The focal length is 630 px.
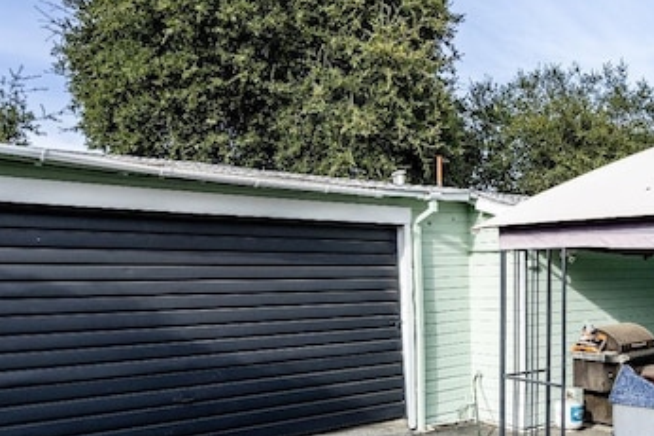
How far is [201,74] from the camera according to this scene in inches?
649

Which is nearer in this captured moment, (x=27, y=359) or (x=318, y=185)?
(x=27, y=359)

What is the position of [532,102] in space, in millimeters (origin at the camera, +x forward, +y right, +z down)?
(22467, 7407, -4131)

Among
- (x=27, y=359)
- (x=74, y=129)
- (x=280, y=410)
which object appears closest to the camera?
(x=27, y=359)

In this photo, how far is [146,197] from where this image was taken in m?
5.93

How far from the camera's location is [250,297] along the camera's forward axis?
6.43 m

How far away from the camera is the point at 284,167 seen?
16.5 metres

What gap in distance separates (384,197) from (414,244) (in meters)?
0.65

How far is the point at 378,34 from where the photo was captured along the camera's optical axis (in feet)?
51.1

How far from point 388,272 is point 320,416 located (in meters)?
1.79

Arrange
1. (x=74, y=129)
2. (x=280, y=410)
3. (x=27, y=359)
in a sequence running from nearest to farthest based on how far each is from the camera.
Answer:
1. (x=27, y=359)
2. (x=280, y=410)
3. (x=74, y=129)

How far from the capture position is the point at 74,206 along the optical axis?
5.65 meters

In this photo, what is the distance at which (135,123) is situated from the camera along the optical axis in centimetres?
1665

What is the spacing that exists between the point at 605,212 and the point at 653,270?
6119 millimetres

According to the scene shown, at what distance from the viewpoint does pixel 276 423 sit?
6.34 meters

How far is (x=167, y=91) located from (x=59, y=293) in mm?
11626

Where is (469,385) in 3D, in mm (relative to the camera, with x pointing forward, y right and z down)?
(7258, 1719, 2019)

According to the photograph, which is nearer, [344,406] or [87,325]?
[87,325]

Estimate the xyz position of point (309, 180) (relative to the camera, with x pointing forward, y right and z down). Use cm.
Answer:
(728, -18, -41)

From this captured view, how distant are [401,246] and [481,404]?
214cm

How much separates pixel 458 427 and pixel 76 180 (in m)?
4.67

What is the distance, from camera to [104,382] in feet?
18.4

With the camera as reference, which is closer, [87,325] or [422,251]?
[87,325]
